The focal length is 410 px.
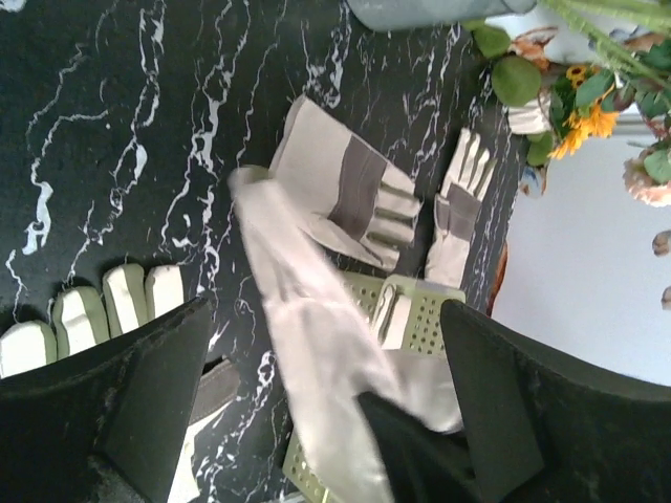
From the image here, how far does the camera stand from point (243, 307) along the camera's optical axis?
431 millimetres

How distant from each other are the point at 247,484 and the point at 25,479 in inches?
19.27

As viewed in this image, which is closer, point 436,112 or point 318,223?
point 318,223

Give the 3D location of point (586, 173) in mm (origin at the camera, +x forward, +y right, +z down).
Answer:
(855, 545, -172)

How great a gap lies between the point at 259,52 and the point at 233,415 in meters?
0.374

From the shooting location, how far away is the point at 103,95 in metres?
0.302

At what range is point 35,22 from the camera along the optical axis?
266mm

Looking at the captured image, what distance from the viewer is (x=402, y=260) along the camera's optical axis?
61.5 centimetres

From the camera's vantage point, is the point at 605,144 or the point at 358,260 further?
the point at 605,144

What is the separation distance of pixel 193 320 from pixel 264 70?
1.076 feet

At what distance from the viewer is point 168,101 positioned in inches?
13.17

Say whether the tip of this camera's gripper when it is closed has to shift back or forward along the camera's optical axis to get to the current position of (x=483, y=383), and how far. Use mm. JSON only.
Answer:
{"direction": "back", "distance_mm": 40}

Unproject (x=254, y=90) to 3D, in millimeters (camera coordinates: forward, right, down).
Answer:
(387, -69, -156)

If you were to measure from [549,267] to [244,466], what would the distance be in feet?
2.398

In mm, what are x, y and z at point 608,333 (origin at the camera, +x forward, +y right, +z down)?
(783, 541, 151)

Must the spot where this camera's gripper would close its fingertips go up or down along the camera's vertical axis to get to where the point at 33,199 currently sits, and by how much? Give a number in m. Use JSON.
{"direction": "up", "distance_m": 0.058}

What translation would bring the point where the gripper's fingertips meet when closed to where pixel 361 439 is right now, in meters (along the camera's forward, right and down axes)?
(0.120, 0.023, 0.103)

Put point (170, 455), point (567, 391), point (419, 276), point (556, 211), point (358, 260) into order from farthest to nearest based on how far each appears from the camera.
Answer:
point (556, 211), point (419, 276), point (358, 260), point (170, 455), point (567, 391)

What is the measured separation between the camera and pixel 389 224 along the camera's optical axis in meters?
0.552

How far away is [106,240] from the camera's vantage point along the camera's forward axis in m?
0.323

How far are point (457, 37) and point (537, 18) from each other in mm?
127

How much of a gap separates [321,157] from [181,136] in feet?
0.508

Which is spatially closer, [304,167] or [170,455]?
[170,455]

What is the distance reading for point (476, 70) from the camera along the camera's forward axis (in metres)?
0.658

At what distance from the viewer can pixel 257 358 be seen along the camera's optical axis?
458mm

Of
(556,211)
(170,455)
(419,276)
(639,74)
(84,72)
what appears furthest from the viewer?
(556,211)

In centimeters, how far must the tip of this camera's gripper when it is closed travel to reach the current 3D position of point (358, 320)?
11.6
